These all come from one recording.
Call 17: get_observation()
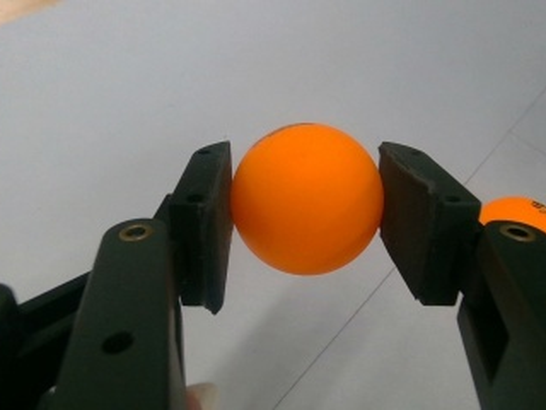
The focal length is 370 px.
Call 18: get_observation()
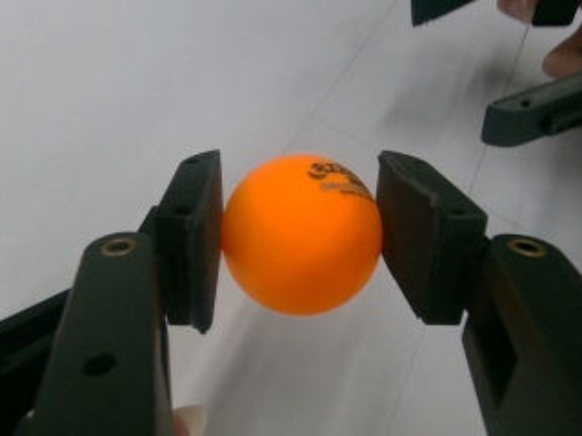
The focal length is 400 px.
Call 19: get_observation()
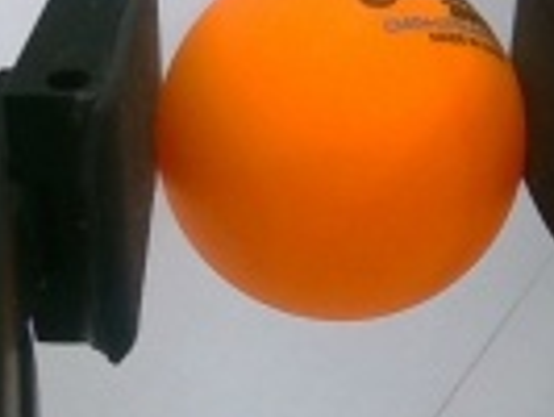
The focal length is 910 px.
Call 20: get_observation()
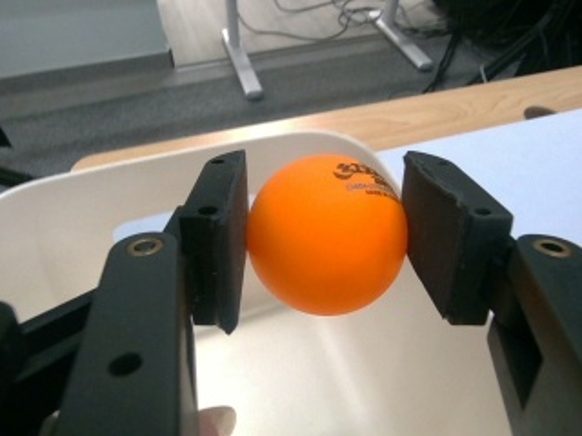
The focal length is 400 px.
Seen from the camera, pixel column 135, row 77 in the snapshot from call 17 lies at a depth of 24.3 cm.
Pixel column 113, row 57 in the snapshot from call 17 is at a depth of 25.2 cm.
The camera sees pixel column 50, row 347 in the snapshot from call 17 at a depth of 6.7 cm.
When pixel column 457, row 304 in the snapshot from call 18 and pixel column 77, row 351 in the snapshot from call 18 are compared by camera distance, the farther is pixel column 457, row 304 in the snapshot from call 18.
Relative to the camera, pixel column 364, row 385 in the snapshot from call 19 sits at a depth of 31.4 cm.
